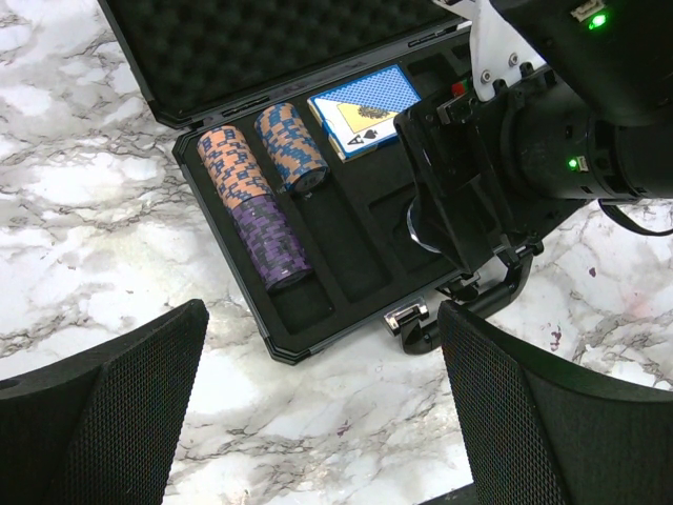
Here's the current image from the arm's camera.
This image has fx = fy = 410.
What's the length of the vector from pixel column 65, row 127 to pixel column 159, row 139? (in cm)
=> 8.6cm
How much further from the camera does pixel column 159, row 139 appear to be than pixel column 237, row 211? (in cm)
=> 7.7cm
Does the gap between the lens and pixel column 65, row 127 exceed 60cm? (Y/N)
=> N
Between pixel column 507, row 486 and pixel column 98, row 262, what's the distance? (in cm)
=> 36.7cm
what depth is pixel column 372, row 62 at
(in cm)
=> 38.1cm
